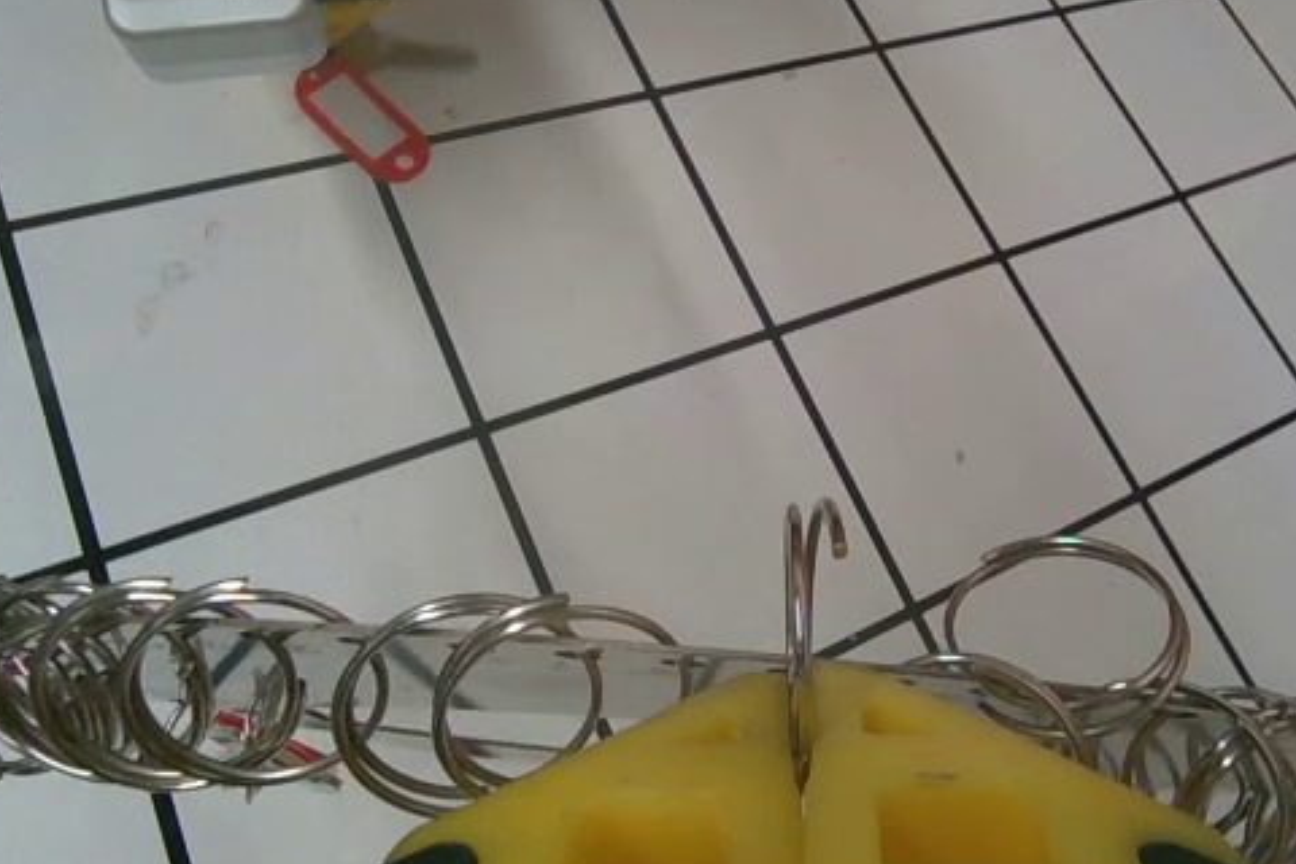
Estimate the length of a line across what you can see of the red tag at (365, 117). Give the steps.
Actual size ≈ 2.2 cm
Edge pixels: (338, 146), (385, 98)
Size in pixels = √((385 - 338)² + (146 - 98)²) = 67 px
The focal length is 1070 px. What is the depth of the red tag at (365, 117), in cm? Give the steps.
Distance from the camera = focal length · actual size / size in pixels = 1070 · 2.2 / 67 = 35.1 cm
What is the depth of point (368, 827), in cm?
25.7
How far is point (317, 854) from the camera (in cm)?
25.2
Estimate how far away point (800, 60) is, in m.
0.410
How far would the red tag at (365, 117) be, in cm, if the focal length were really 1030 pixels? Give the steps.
Distance from the camera = focal length · actual size / size in pixels = 1030 · 2.2 / 67 = 33.8 cm
